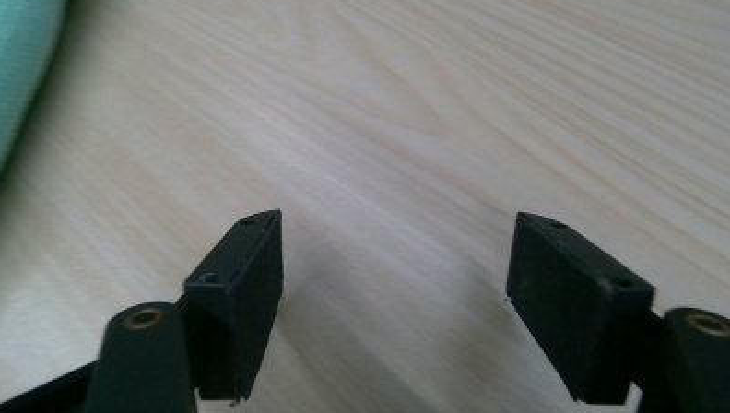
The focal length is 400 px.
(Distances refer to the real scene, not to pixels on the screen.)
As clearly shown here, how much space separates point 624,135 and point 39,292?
7.41 inches

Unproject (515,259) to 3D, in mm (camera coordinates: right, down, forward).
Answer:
(34, 12, 93)

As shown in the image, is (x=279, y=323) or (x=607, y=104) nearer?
(x=279, y=323)

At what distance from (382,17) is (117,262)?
0.129 metres

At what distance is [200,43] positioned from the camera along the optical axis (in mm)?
149

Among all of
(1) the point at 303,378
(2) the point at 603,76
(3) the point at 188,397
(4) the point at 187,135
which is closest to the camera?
(3) the point at 188,397

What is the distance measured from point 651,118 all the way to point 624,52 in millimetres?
32

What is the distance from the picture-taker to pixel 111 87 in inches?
5.43

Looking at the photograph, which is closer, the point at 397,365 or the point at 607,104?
the point at 397,365

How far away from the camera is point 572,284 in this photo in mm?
72

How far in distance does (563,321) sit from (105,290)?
0.113m

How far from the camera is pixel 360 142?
13.3 cm

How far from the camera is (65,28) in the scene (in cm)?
14.9

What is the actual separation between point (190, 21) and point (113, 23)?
0.096 ft

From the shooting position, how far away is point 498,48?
0.155m

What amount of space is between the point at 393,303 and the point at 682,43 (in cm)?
15.8

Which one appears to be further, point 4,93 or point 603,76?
point 603,76

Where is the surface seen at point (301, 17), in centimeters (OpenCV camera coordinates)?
(-2.5, -7.5, 15.7)

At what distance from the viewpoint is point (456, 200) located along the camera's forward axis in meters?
0.126

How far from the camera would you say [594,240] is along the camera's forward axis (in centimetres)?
12.2

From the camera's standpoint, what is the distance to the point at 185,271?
0.111 metres

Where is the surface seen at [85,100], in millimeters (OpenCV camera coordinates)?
(-96, -36, 135)

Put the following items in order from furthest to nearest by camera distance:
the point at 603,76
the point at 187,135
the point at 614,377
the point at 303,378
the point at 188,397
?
the point at 603,76 → the point at 187,135 → the point at 303,378 → the point at 614,377 → the point at 188,397
